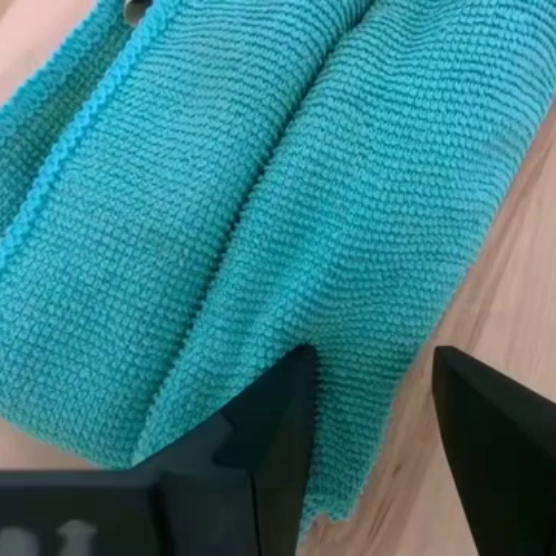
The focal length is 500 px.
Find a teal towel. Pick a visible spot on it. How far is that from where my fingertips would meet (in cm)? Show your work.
Where the fingertips would meet: at (370, 370), depth ≈ 11.0 cm
Teal towel: at (229, 186), depth ≈ 11.0 cm
Ahead = object depth - fingertip depth = 11.0 - 11.0 = 0.0 cm
Right of the fingertips ≈ -3.1 cm
Down from the fingertips ≈ -4.0 cm
Total distance = sqrt(ahead^2 + right^2 + down^2) = sqrt(0.0^2 + (-3.1)^2 + (-4.0)^2) = 5.1 cm
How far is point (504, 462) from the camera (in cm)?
7.3
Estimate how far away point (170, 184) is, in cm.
10.9
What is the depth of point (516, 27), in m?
0.108
